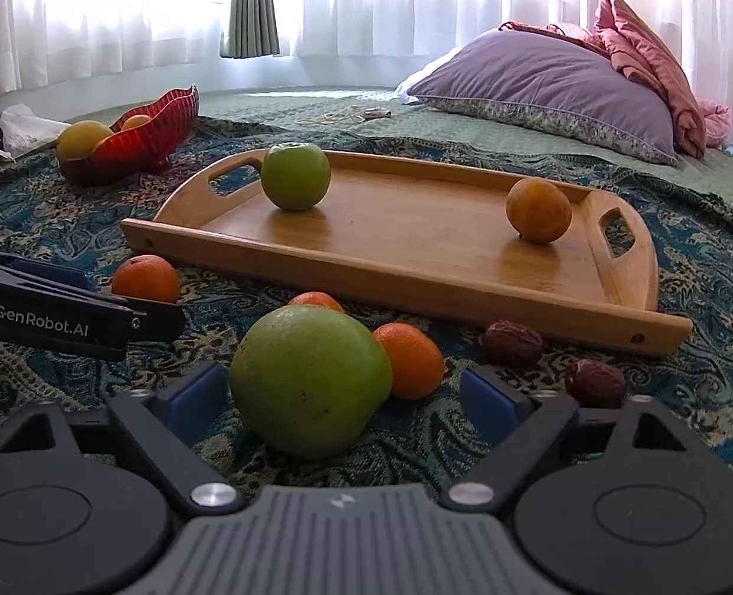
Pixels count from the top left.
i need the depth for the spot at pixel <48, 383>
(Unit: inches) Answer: 6.7 in.
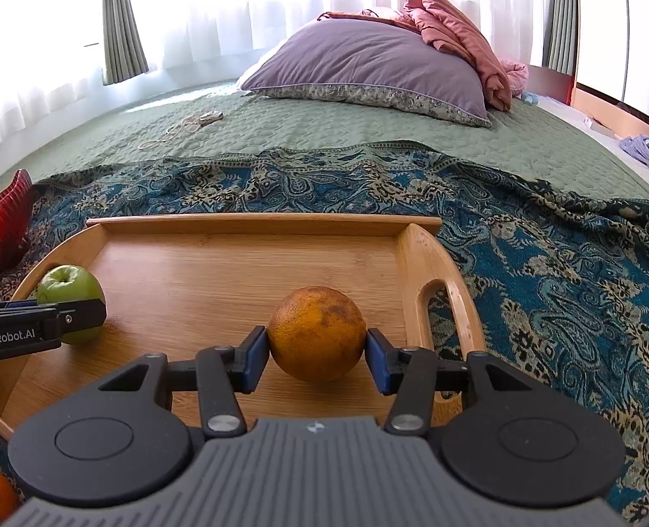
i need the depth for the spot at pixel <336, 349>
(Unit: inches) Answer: 4.9 in.
